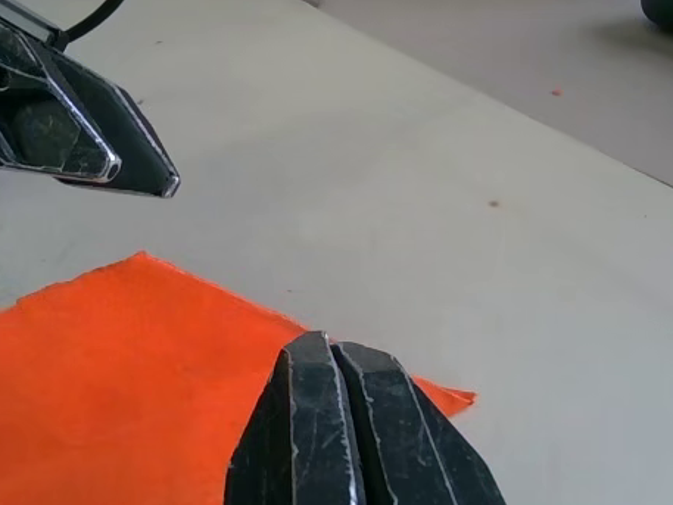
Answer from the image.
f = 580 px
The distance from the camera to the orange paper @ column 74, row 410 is fifteen centimetres.
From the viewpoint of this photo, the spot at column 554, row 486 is fifteen centimetres away.
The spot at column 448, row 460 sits seven centimetres from the camera.
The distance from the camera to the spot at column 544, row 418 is sixteen centimetres.
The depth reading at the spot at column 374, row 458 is six centimetres.
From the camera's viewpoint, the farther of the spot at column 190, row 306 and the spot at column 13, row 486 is the spot at column 190, row 306.
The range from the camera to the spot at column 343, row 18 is thirty-five centimetres.
